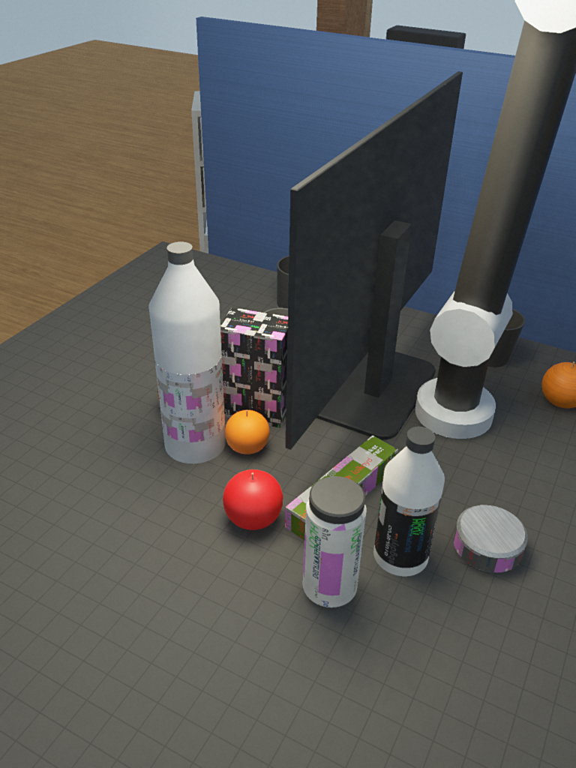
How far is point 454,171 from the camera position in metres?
1.37

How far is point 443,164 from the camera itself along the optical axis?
1.15m

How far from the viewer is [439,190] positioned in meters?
1.18

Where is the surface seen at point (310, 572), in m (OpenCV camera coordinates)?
(0.025, 0.209, 0.789)

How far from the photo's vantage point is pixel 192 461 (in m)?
1.00

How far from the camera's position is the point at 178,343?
2.887ft

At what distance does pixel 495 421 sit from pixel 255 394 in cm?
37.0

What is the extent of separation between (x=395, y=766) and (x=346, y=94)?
1177 millimetres

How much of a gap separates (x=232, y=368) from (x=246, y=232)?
746mm

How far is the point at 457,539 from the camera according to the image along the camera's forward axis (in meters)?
0.87

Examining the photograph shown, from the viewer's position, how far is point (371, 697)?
72.8cm

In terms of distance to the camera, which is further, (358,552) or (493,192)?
(493,192)

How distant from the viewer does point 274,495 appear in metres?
0.88

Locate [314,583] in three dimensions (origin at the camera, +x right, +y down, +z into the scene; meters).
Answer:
(0.030, 0.223, 0.793)

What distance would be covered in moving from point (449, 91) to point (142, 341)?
64.2 centimetres

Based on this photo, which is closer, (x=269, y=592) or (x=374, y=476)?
(x=269, y=592)

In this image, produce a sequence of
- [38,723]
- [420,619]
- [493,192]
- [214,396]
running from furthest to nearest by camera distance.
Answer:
1. [214,396]
2. [493,192]
3. [420,619]
4. [38,723]
